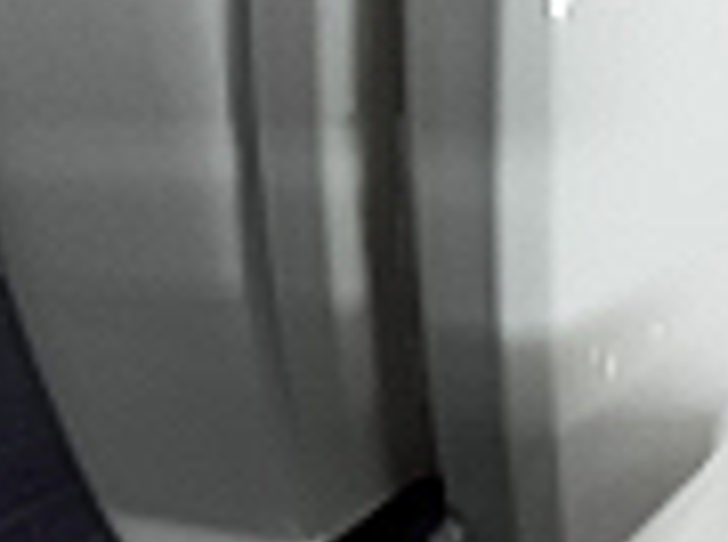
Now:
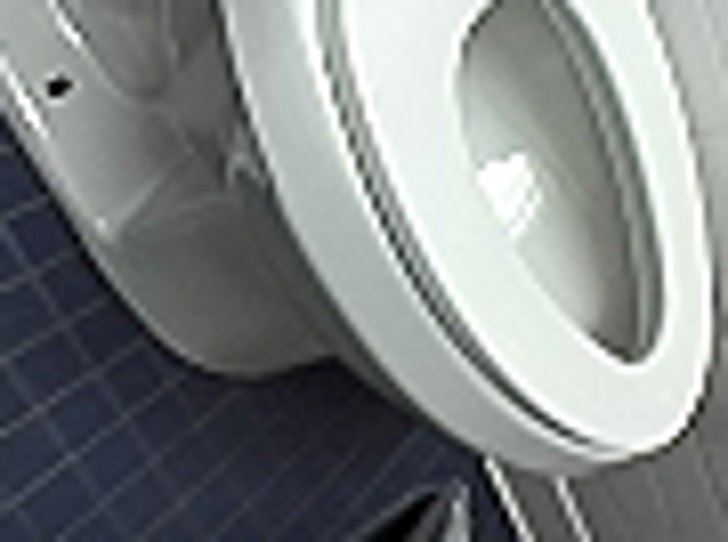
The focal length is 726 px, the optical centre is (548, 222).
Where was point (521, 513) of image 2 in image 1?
out of view
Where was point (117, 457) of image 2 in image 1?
out of view
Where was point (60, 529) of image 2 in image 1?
out of view
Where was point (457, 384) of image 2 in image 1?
out of view
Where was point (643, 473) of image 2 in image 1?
out of view
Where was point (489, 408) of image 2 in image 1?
out of view
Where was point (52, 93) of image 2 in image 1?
out of view
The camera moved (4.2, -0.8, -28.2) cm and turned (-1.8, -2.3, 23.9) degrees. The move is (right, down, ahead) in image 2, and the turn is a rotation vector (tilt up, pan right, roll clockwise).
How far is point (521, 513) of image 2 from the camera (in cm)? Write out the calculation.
Match in image 1: out of view, so can't triangulate
Estimated depth ≈ 109.1 cm
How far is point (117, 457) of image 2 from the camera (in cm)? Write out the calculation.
Match in image 1: out of view, so can't triangulate
Estimated depth ≈ 65.5 cm
